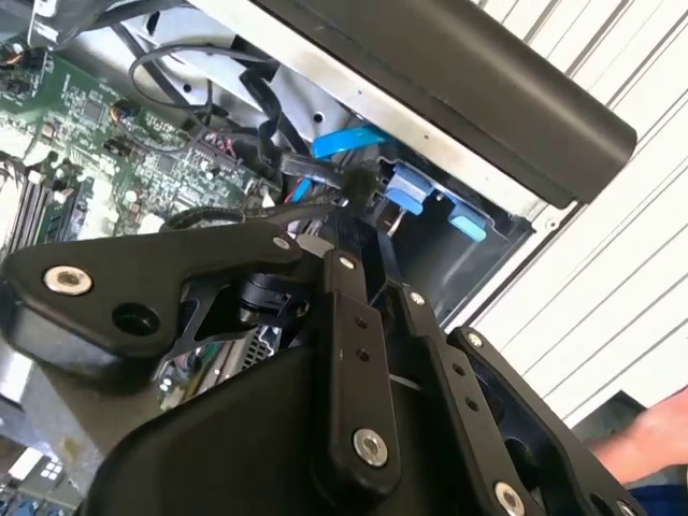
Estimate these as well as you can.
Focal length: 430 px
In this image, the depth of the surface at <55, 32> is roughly 151 mm.
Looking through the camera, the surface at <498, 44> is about 139 mm away.
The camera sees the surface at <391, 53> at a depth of 138 mm.
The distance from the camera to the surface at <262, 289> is 108 mm.
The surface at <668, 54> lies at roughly 278 mm from the camera.
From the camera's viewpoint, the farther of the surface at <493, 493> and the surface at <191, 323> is the surface at <191, 323>.
